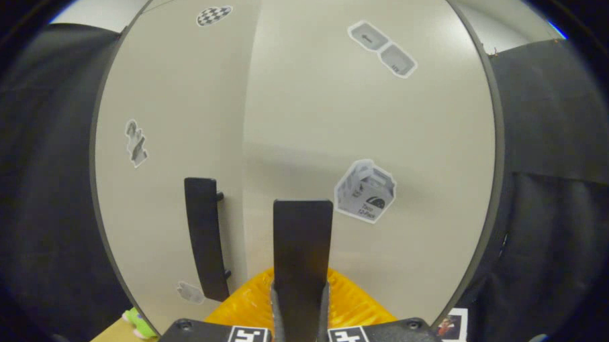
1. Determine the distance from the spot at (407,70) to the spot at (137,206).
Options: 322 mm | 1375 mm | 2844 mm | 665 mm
322 mm
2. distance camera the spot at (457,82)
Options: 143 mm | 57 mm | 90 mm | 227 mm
143 mm
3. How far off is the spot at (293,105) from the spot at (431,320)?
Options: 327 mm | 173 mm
327 mm
